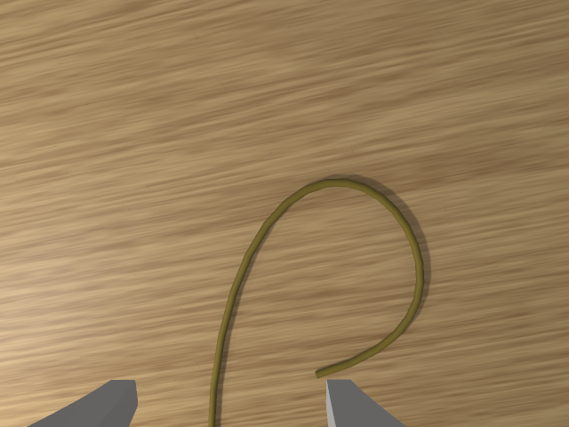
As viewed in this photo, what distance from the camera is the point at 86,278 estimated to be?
0.32m

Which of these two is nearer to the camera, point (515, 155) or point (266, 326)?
point (515, 155)

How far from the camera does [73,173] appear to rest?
0.973 ft

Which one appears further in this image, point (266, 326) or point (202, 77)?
point (266, 326)

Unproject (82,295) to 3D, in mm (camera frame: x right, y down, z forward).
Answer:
(-164, 67, 320)

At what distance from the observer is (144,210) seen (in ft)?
0.99

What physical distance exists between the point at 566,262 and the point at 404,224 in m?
0.13

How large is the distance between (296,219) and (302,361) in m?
0.12

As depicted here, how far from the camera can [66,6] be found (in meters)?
0.27

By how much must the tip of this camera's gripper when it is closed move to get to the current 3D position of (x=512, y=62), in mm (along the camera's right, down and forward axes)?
(172, -157, 150)

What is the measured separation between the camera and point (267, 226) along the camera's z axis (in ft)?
0.97

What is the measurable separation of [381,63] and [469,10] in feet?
0.21

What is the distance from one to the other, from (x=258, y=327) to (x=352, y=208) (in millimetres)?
124

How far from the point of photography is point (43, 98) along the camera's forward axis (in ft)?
0.93

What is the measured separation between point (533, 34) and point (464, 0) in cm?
5.3

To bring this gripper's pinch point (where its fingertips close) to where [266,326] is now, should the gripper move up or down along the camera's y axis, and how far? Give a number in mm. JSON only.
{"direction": "down", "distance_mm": 38}

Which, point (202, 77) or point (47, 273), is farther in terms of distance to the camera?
point (47, 273)

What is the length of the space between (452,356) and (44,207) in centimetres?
34.6

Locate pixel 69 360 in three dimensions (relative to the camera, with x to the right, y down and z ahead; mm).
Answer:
(-183, 125, 335)

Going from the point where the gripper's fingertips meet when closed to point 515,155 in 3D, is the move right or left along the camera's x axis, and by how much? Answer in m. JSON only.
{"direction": "right", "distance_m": 0.183}

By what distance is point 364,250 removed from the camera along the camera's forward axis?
0.30 metres

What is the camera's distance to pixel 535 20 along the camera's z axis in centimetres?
26.3

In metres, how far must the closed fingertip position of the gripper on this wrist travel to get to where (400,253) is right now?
0.21

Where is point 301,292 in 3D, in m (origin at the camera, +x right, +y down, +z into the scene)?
(0.014, 0.063, 0.314)

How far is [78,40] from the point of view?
275 mm
